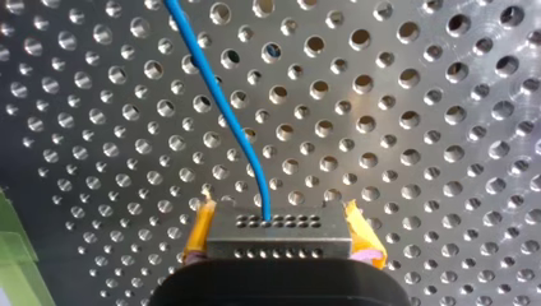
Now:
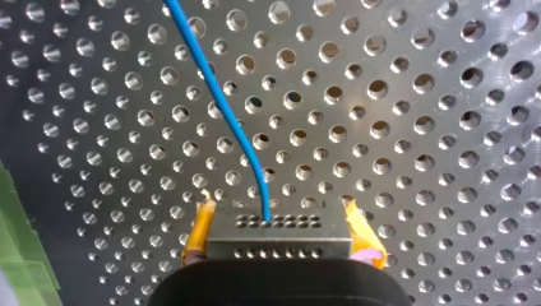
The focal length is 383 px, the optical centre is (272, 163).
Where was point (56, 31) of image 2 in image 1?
[37, 24]
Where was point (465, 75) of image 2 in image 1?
[450, 70]
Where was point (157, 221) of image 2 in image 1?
[145, 215]
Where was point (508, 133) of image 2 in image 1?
[493, 127]
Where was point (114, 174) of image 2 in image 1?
[100, 168]
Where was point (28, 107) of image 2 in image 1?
[11, 102]
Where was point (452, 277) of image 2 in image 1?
[437, 269]
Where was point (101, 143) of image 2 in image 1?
[87, 137]
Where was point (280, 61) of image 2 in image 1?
[265, 55]
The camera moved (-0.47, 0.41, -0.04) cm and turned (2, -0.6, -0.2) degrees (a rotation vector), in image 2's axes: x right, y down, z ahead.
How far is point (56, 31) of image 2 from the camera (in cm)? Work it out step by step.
In image 1: (37, 24)
Lens distortion: small
With the camera's turn undone = (37, 24) rotated by (-2, 0.6, 0.2) degrees = (46, 39)
Parallax in x = 46 − 56 = -10 px
Pixels from centre = 46 − 272 = -226 px
Depth = (focal length × move right − pixels from centre × move ahead) / parallax = (383 × (-0.47) − (-226) × (-0.04)) / (-10) = (-180.01 − 9.04) / (-10) = -189.05 / (-10) = 18.9 cm
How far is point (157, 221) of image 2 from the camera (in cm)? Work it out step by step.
In image 1: (145, 215)
Lens distortion: small
With the camera's turn undone = (145, 215) rotated by (-2, 0.6, 0.2) degrees = (149, 228)
Parallax in x = 149 − 157 = -8 px, too small to triangulate
Estimated depth ≈ 23.6 cm
